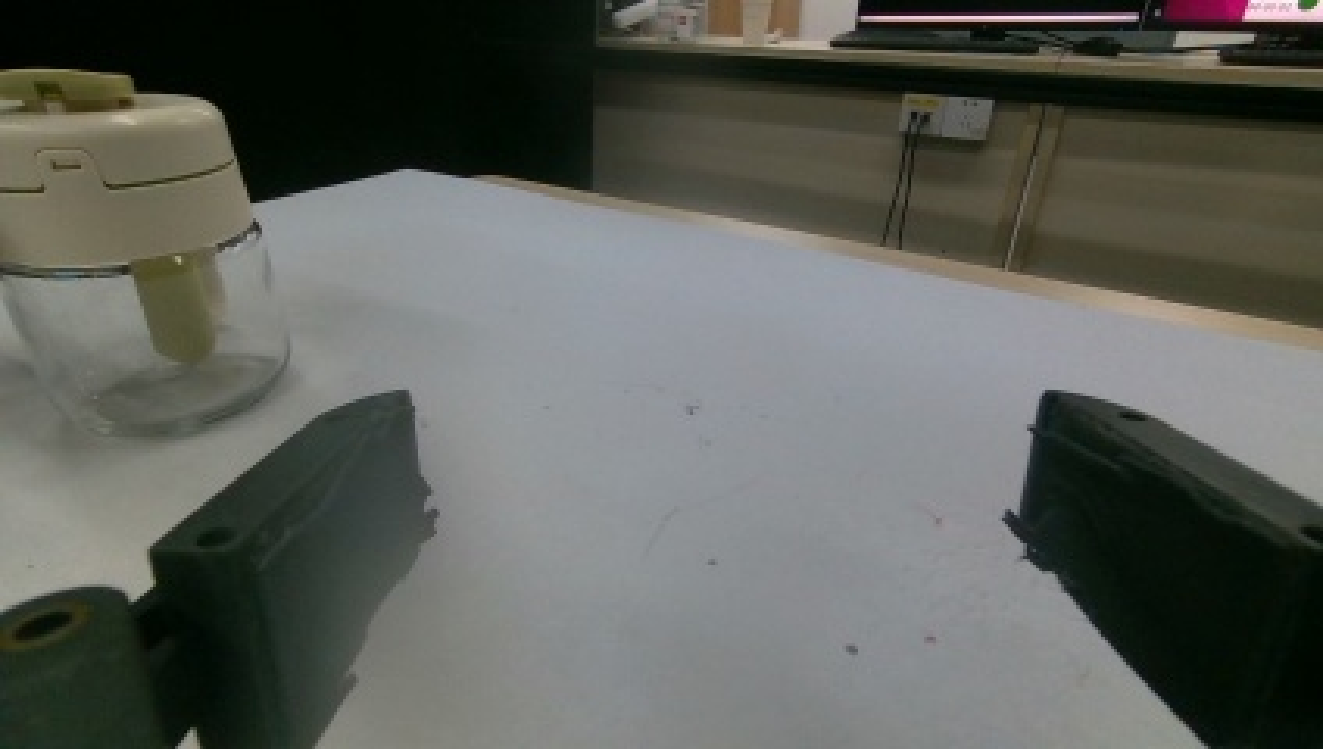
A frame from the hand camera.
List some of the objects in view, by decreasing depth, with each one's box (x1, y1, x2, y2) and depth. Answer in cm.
1. white wall power socket: [939, 97, 995, 140], 134.5 cm
2. glass jar with cream lid: [0, 69, 290, 434], 23.3 cm

